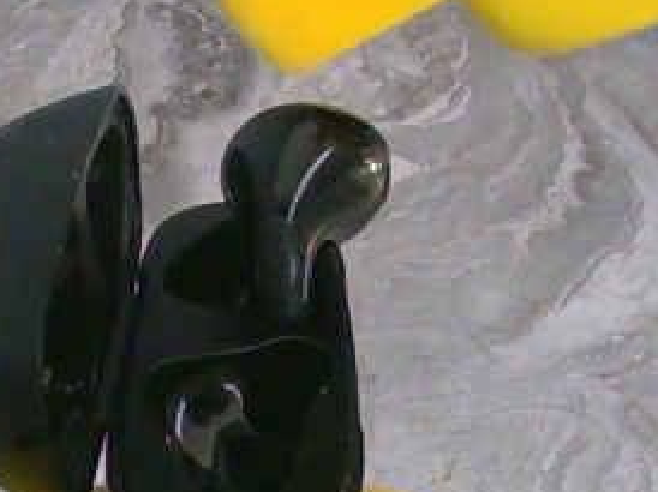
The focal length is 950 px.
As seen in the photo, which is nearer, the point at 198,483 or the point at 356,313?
the point at 198,483

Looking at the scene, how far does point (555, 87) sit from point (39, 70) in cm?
29.5

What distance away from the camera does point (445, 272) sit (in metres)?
0.42

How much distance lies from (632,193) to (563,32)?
0.44m

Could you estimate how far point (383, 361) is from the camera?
0.38 m

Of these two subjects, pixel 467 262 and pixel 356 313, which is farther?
pixel 467 262

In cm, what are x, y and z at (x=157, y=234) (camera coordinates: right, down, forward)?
(-1.7, -0.1, 9.4)

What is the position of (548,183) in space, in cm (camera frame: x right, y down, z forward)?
(10.9, -3.2, 48.9)

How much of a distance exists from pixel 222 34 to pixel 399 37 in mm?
110

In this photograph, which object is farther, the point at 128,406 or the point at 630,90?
the point at 630,90

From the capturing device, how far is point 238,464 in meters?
0.08

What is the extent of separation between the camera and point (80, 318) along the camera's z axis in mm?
73

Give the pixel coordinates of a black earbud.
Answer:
[298,195]

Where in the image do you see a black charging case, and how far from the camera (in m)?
[231, 454], 0.077 m

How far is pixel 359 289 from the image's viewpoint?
1.317ft

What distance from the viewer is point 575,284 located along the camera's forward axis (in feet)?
1.43

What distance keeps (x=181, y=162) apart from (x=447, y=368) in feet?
0.50

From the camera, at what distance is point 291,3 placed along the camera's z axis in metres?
0.12

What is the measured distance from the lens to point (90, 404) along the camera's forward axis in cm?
7.4
